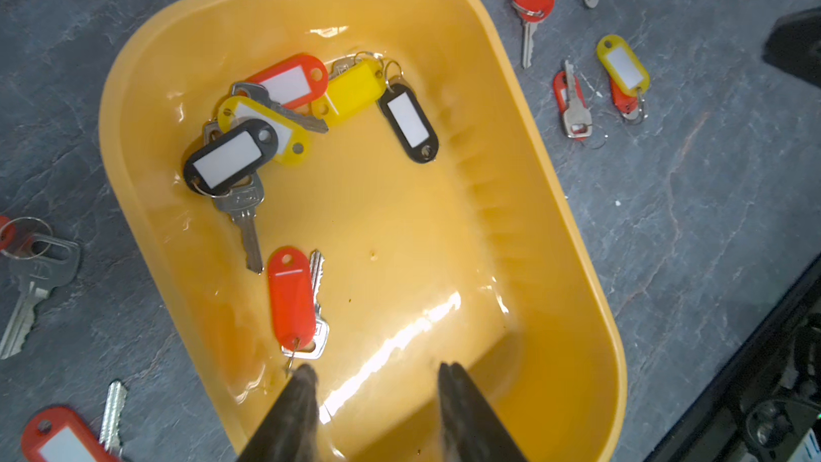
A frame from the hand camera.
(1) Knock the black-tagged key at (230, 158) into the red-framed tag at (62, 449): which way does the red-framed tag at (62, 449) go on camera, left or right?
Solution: left
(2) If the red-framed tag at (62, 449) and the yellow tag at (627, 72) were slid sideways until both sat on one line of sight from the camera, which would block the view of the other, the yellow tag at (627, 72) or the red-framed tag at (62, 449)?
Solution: the red-framed tag
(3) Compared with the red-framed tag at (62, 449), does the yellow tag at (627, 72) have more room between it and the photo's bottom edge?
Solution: yes
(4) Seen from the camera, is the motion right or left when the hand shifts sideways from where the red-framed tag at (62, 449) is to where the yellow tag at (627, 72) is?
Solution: right
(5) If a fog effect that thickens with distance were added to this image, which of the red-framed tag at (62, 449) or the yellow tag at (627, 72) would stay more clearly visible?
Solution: the red-framed tag
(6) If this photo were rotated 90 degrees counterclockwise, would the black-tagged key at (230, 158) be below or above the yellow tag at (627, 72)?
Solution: below
